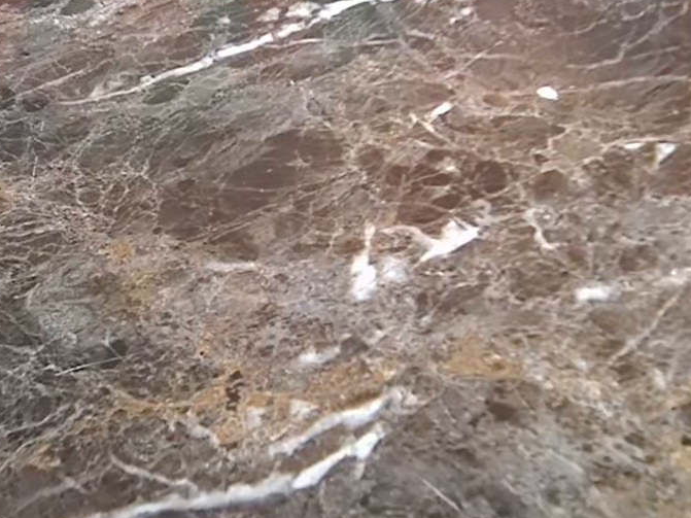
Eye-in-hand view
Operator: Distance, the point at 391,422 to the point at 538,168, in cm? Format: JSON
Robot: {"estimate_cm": 9.8}
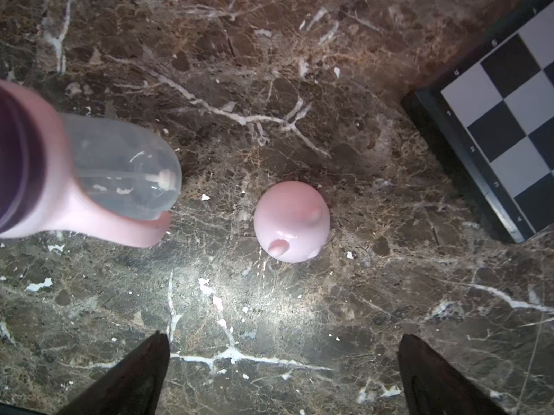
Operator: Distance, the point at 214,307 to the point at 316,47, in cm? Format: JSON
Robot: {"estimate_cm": 25.1}
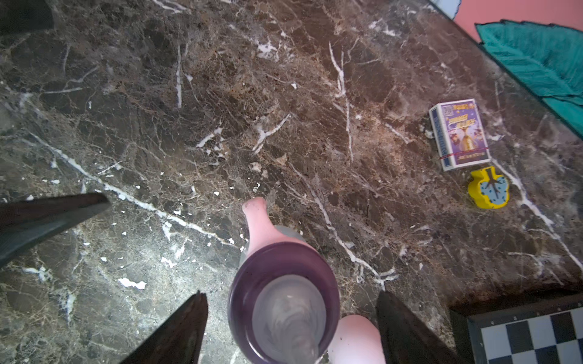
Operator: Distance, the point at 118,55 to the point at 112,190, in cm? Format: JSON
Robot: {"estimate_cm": 16.7}
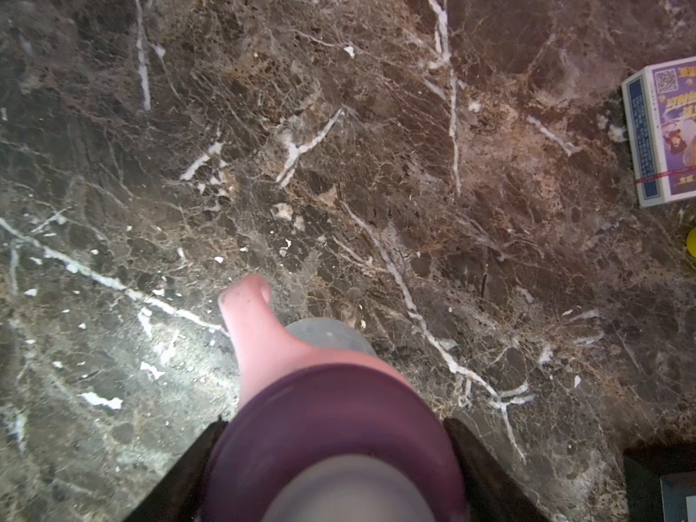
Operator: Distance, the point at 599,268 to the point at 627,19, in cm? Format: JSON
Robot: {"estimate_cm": 17.4}
